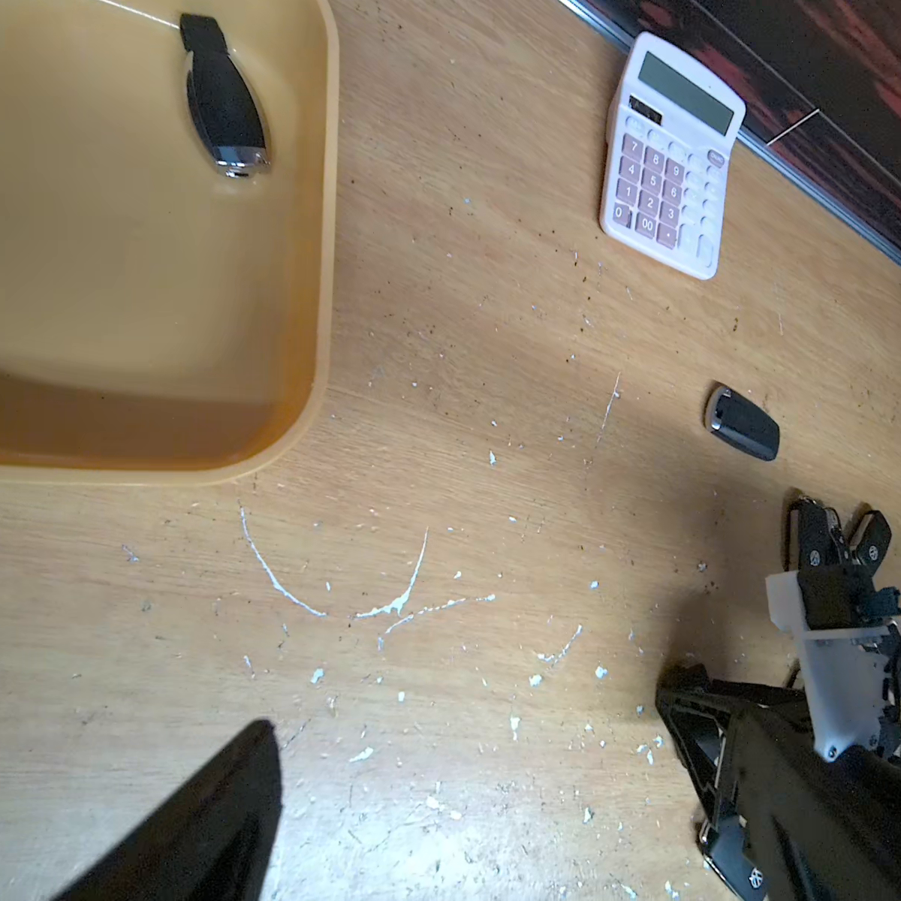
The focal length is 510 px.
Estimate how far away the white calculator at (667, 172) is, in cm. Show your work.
Actual size ≈ 15.8 cm
Opposite edges: (652, 257), (688, 55)
Apparent size = √((688 - 652)² + (257 - 55)²) = 205 px
Depth = focal length · actual size / apparent size = 510 · 15.8 / 205 = 39.3 cm
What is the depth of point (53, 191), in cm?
23.4
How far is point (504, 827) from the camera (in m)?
0.297
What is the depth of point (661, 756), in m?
0.355
